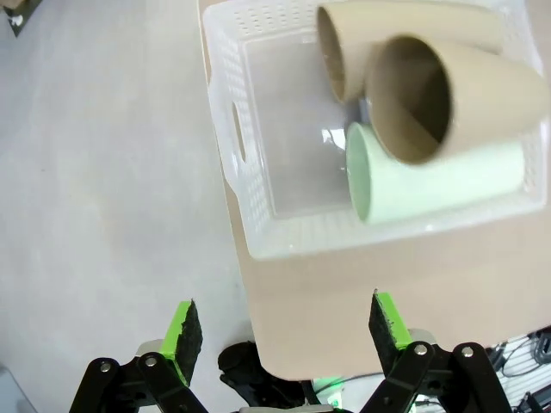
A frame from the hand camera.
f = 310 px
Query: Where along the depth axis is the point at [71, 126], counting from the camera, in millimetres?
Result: 1198 millimetres or so.
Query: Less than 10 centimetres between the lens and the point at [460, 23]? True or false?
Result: false
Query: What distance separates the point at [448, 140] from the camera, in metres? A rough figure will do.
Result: Looks like 0.14 metres.
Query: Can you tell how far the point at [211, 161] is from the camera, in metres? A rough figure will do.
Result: 1.18 metres or so.
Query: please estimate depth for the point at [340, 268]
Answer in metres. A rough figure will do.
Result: Depth: 0.33 metres.
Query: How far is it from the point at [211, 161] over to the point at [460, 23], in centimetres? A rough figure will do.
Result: It's about 106 centimetres.
